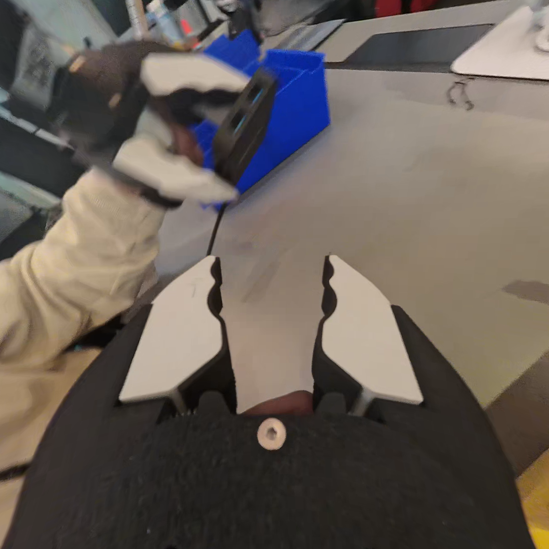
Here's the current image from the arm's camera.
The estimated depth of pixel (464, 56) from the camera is 35.6 cm.
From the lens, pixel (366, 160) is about 34.5 cm away.
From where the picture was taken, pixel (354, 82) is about 46.3 cm away.
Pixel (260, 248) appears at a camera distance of 35.4 cm.
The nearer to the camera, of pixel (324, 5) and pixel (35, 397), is pixel (35, 397).
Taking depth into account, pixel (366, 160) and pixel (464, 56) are 22.9 cm apart.
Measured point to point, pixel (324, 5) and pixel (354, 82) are 87.4 cm apart.
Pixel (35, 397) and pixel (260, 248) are 35.7 cm apart.
